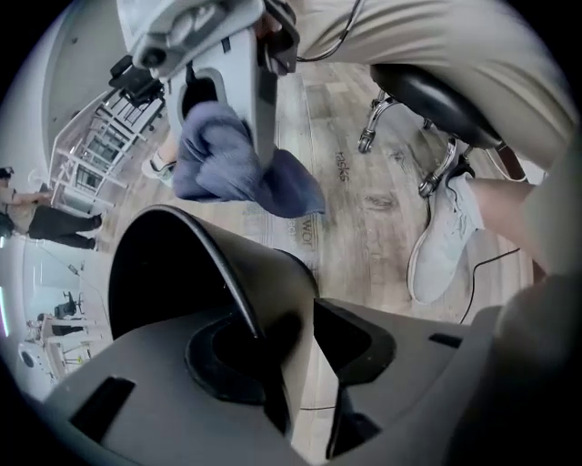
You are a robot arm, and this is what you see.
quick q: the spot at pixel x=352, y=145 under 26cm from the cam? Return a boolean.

false

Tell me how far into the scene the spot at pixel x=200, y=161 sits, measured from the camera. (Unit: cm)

approximately 6.9cm

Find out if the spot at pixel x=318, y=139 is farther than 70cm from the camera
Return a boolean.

false

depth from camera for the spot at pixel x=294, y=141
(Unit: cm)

approximately 38.4cm

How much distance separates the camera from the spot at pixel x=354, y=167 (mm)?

approximately 320mm

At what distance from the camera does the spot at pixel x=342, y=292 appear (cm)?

approximately 25.6cm

